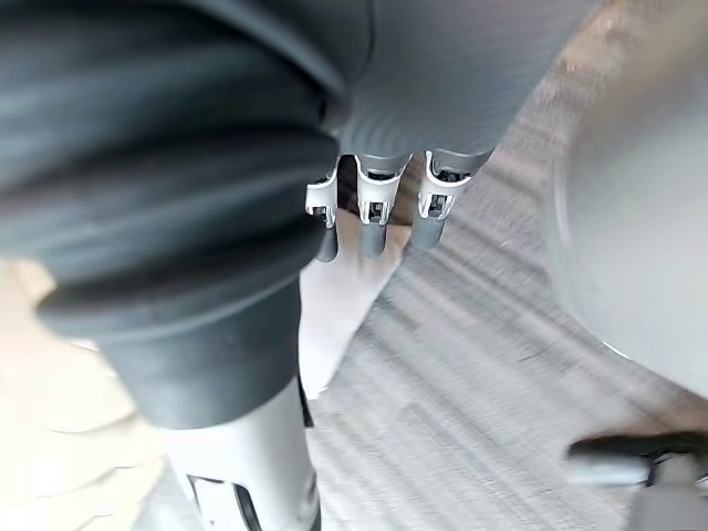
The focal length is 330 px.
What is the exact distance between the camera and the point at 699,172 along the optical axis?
0.143 metres

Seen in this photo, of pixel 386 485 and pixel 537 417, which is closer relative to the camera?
pixel 537 417

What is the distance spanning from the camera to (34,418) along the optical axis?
583 millimetres

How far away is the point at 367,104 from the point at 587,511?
0.696 m

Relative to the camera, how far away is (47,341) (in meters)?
0.535

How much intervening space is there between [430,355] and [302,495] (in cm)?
58.2

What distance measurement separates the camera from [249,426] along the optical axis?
6.6 centimetres

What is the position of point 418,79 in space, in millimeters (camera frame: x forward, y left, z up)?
(70, -15, 42)

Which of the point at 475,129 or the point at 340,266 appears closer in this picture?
the point at 475,129

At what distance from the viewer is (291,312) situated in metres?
0.070

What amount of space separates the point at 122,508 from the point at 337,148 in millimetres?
1236

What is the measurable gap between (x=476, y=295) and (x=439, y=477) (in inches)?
13.58

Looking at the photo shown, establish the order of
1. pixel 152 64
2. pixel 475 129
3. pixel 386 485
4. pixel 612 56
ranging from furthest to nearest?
pixel 386 485
pixel 612 56
pixel 475 129
pixel 152 64

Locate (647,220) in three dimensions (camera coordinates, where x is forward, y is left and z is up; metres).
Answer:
(0.164, -0.150, 0.030)

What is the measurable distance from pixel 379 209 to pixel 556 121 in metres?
0.533

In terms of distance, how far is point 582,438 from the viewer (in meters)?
0.514

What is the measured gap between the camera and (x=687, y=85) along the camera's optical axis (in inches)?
5.46

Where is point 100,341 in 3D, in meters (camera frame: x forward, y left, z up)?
(0.053, 0.039, -0.010)

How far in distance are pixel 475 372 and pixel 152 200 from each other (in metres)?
0.628

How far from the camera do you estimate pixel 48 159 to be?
0.131ft

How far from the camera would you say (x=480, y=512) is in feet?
1.916

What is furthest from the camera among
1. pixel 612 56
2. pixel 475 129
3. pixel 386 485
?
pixel 386 485

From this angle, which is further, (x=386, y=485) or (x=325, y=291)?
(x=386, y=485)
